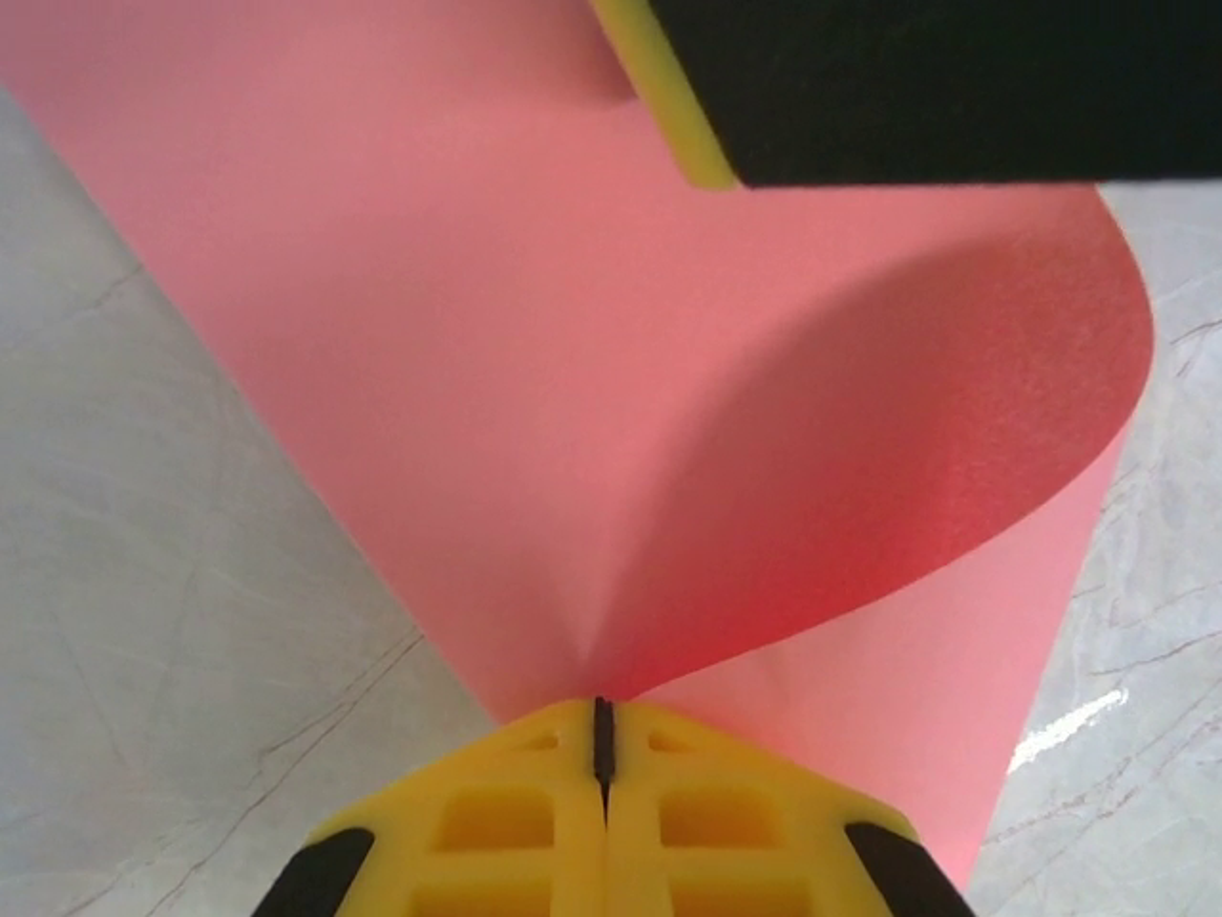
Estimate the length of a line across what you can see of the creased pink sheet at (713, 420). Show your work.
Real size ≈ 13.7 cm
Opposite edges: (97, 200), (1081, 552)
Size in the image = √((1081 − 97)² + (552 − 200)²) = 1045 px
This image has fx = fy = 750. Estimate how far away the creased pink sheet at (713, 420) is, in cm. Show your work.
Depth = focal length × real size / size in the image = 750 × 13.7 / 1045 = 9.8 cm
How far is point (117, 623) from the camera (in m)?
0.088
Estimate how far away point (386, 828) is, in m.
0.062
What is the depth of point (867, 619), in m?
0.105
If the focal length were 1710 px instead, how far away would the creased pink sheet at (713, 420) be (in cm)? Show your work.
Depth = focal length × real size / size in the image = 1710 × 13.7 / 1045 = 22.4 cm
